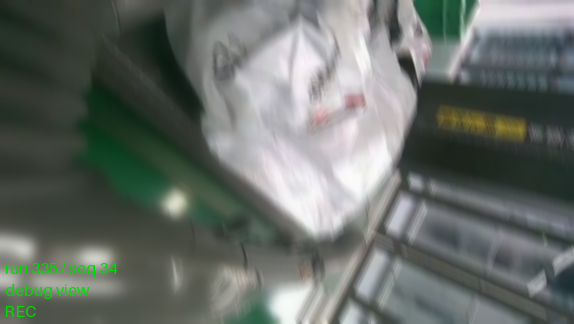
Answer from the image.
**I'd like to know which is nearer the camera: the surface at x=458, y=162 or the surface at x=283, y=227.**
The surface at x=458, y=162

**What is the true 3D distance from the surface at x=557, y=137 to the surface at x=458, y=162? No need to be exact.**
92 mm

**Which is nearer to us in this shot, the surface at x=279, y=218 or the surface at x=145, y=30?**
The surface at x=145, y=30

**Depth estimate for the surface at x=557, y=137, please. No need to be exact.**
295 mm

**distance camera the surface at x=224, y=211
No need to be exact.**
330 mm

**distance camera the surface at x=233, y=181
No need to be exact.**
292 mm

